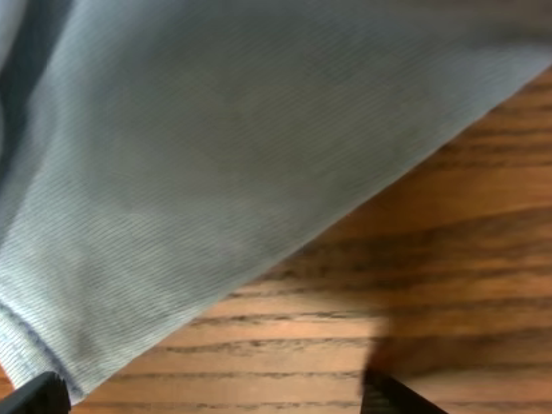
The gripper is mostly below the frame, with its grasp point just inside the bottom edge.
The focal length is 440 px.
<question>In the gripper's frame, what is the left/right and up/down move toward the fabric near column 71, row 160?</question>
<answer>left by 1.1 inches, up by 1.9 inches</answer>
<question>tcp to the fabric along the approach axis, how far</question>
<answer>0.5 inches</answer>
